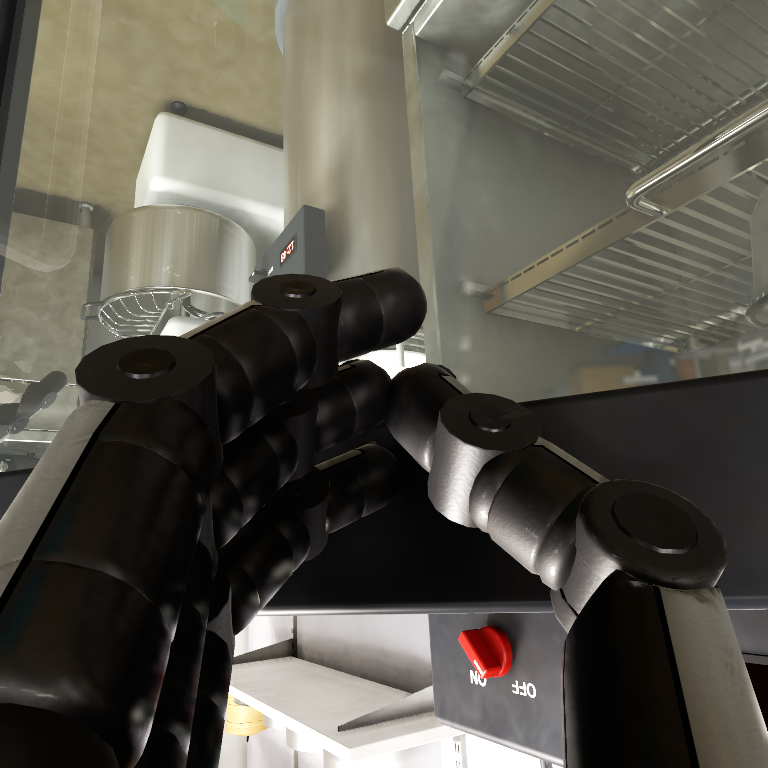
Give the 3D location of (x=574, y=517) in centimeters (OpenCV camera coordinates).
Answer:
(3.1, 2.1, 9.4)

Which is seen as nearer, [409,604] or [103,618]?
[103,618]

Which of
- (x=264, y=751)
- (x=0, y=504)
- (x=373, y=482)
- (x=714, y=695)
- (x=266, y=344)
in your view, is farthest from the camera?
(x=264, y=751)

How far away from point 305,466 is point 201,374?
1.87 inches

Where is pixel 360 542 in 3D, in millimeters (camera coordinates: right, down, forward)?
(-6, 41, 152)

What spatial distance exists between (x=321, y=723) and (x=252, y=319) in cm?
128.5

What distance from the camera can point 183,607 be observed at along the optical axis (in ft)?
0.249

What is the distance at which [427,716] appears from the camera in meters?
1.180

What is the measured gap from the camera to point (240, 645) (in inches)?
93.70

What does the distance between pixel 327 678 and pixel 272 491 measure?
168.6 cm

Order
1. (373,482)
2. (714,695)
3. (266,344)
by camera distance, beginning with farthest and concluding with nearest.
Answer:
(373,482), (266,344), (714,695)

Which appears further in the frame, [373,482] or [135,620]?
[373,482]

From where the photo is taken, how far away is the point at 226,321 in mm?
90

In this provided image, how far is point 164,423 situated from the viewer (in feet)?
0.222

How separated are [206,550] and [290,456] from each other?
0.027 metres

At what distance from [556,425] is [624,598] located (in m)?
0.066

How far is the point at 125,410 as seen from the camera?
0.225 ft

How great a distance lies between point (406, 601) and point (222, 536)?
6.4 centimetres

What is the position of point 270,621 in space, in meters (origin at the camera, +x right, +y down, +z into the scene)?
(-0.431, 0.901, 2.216)

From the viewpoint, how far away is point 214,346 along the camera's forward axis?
0.276 feet

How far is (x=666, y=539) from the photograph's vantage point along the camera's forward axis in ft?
0.283

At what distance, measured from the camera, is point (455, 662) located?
46.1 centimetres

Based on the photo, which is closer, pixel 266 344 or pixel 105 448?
pixel 105 448
